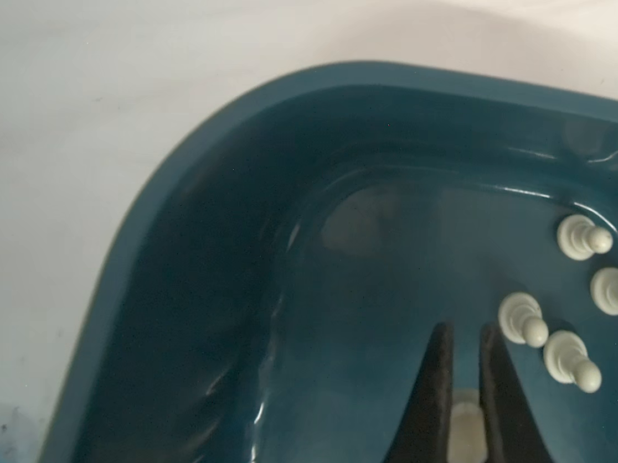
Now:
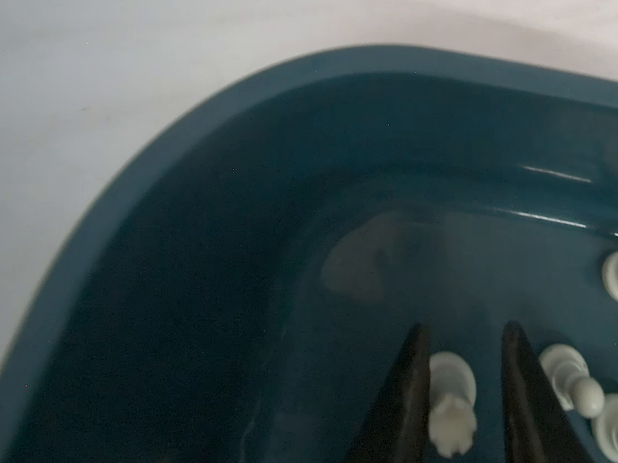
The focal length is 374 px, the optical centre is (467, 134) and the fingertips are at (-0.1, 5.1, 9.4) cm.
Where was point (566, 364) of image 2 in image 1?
[522, 307]
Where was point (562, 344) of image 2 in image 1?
[521, 292]
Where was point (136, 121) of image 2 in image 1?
[144, 110]
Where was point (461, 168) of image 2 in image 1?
[438, 149]
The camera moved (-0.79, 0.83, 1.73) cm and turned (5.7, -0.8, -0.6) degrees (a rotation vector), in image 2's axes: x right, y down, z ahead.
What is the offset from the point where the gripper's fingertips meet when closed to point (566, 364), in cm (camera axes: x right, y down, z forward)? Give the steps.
Same point in image 1: (522, 307)
Lens distortion: small
With the camera's turn undone = (522, 307) rotated by (-5.7, 0.8, 0.6) degrees = (528, 356)
Disparity in x = 528 − 566 = -38 px
Pixels from centre = 528 − 467 = 61 px
Depth = (focal length × move right − pixels from centre × move ahead) / disparity = (374 × (-0.79) − 61 × 1.73) / (-38) = (-295.46 − 105.53) / (-38) = -400.99 / (-38) = 10.6 cm
Right of the camera ≈ 2.8 cm
Down from the camera ≈ 6.1 cm
Offset = (right, down, depth) − fingertips = (2.8, 6.1, 10.6) − (-0.1, 5.1, 9.4) = (2.9, 1.0, 1.2) cm
Between the fingers? maybe
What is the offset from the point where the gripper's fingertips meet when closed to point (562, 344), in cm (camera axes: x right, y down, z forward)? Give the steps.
Same point in image 1: (521, 292)
Lens distortion: small
With the camera's turn undone = (521, 292) rotated by (-5.7, 0.8, 0.6) degrees = (527, 339)
Disparity in x = 527 − 562 = -35 px
Pixels from centre = 527 − 467 = 60 px
Depth = (focal length × move right − pixels from centre × move ahead) / disparity = (374 × (-0.79) − 60 × 1.73) / (-35) = (-295.46 − 103.8) / (-35) = -399.26 / (-35) = 11.4 cm
Right of the camera ≈ 2.9 cm
Down from the camera ≈ 6.0 cm
Offset = (right, down, depth) − fingertips = (2.9, 6.0, 11.4) − (-0.1, 5.1, 9.4) = (3.0, 0.9, 2.0) cm
Between the fingers? maybe
